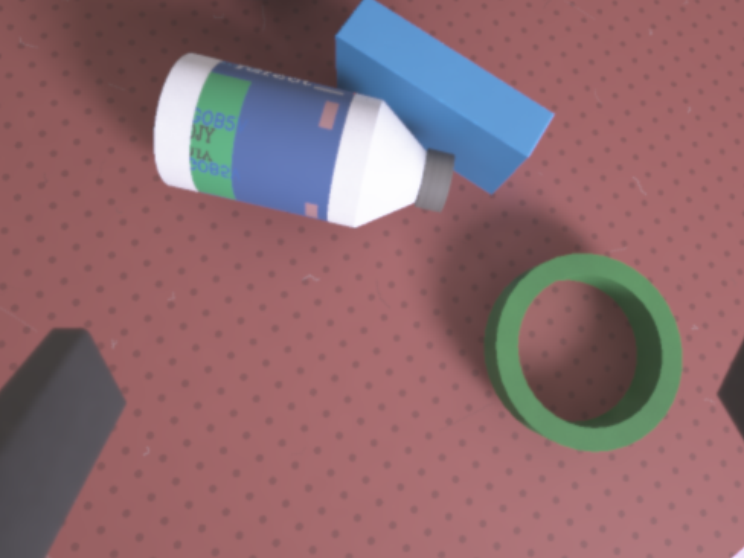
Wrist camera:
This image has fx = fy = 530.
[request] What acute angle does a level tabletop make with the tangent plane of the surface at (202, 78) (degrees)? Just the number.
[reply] 20
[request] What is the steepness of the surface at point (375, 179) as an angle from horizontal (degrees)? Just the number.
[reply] 46
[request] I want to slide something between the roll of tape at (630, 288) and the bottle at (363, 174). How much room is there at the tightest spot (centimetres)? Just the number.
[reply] 5.4
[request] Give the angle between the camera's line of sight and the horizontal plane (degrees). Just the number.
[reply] 82
